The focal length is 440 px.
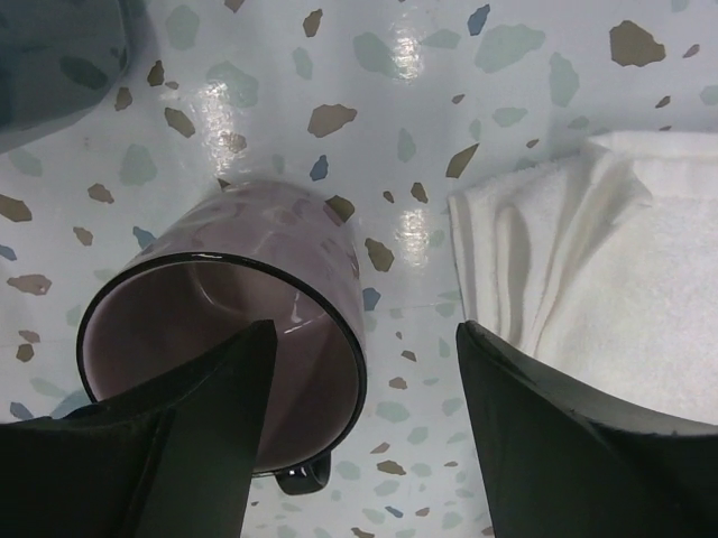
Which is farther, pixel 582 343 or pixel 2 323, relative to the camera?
pixel 2 323

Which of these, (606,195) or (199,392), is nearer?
(199,392)

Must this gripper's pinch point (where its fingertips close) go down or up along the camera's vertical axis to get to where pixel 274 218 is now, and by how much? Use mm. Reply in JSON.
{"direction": "up", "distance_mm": 37}

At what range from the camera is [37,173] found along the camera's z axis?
19.0 centimetres

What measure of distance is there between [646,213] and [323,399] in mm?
146

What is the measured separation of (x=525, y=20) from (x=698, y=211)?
0.102 metres

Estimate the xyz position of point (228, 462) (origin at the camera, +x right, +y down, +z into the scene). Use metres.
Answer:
(-0.032, 0.043, 0.101)

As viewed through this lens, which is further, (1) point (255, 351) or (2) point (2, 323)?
(2) point (2, 323)

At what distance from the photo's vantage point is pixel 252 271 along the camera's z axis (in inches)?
8.20

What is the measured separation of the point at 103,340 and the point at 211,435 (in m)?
0.067

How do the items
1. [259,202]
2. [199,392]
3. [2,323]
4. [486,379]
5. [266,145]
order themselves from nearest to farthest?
1. [199,392]
2. [486,379]
3. [259,202]
4. [266,145]
5. [2,323]

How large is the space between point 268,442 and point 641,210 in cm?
16.1

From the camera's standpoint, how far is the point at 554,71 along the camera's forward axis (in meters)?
0.175

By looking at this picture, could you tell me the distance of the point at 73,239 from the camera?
20.5 cm

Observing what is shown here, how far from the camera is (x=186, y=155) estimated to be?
18.8 cm

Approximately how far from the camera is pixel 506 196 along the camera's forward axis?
0.581ft

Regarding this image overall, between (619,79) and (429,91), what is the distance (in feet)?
0.254

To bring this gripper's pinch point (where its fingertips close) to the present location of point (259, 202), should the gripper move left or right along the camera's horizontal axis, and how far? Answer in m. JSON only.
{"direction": "left", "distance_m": 0.038}

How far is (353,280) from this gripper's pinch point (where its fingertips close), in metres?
0.020

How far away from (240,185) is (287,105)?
4.0cm

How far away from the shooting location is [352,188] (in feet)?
0.644

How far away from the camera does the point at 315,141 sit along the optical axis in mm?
187

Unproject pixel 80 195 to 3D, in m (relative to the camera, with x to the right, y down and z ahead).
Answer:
(-0.129, -0.036, 0.195)

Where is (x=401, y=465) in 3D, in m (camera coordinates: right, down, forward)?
(0.021, 0.123, 0.284)

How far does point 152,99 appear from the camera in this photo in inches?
6.97

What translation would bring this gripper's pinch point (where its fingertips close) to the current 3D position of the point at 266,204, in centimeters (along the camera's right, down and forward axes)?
(-3.5, -4.3, 0.8)

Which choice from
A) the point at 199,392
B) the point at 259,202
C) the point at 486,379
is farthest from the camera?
the point at 259,202
